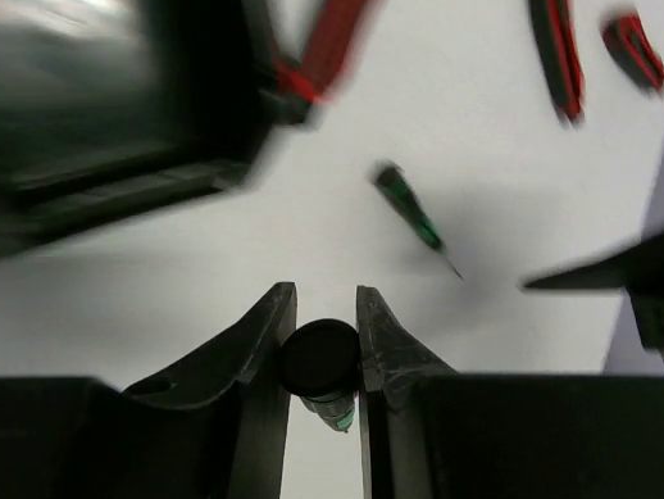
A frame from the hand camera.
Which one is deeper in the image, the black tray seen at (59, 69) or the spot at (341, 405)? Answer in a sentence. Between the spot at (341, 405) and the black tray seen at (59, 69), the one lying at greater depth is the black tray seen at (59, 69).
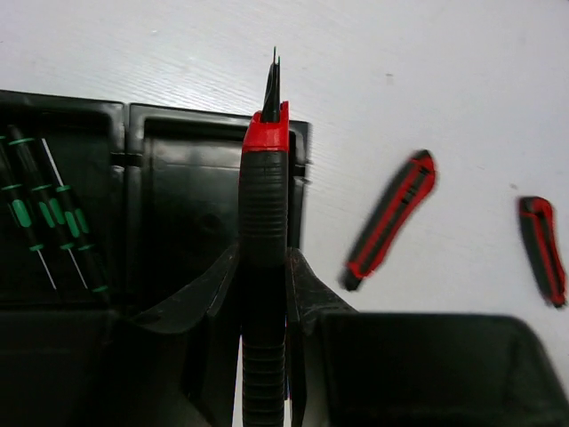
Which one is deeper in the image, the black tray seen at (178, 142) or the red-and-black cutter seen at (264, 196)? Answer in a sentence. Between the red-and-black cutter seen at (264, 196) and the black tray seen at (178, 142), the one lying at greater depth is the black tray.
